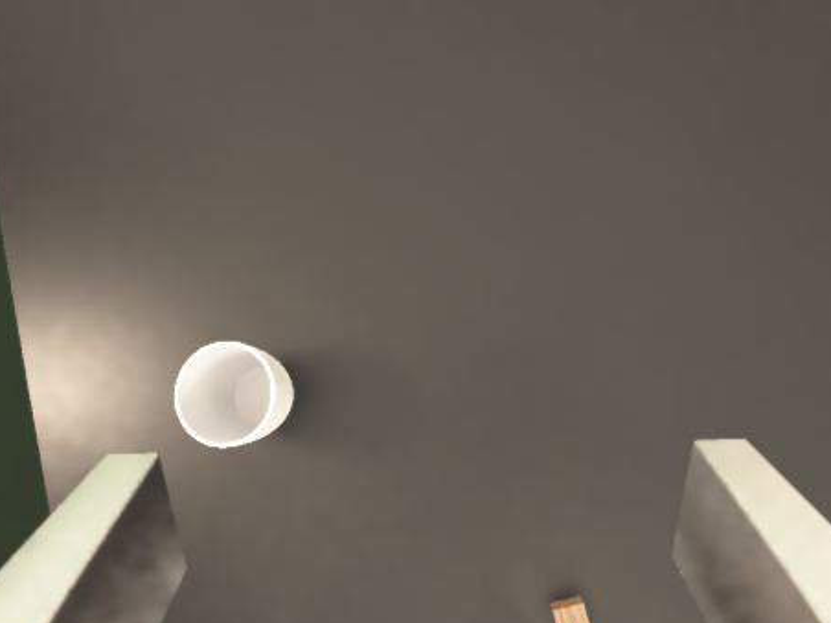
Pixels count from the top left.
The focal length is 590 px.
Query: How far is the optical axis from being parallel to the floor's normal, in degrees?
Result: 12 degrees
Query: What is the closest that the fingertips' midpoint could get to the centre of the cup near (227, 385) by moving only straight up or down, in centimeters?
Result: 14.6 cm
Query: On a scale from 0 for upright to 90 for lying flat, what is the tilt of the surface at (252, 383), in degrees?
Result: 89 degrees
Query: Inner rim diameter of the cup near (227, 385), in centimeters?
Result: 5.5 cm
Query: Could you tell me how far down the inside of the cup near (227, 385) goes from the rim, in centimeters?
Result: 5.3 cm
